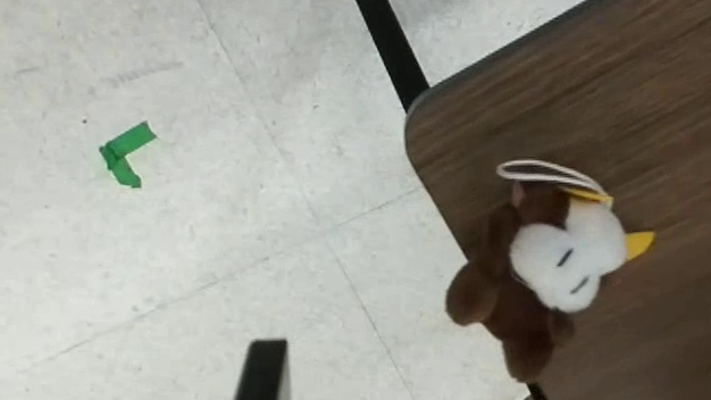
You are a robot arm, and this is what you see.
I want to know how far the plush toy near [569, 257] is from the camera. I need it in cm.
26.9cm
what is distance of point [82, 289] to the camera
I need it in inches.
43.2in
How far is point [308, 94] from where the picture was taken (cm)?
100.2cm
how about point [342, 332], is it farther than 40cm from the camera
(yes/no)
Yes
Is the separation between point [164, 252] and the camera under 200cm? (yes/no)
Yes
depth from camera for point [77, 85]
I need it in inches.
39.8in
